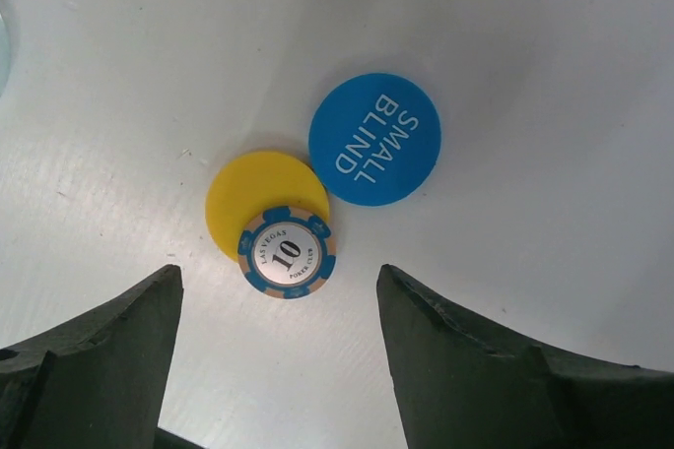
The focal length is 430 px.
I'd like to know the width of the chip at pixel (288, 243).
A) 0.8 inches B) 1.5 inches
B
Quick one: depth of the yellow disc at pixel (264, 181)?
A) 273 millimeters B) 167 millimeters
B
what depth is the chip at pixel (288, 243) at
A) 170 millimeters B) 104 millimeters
A
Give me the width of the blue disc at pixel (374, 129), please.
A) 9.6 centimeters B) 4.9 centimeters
B
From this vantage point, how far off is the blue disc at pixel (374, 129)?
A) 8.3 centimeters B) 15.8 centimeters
B
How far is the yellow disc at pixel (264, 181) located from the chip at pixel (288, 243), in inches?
1.0 inches.
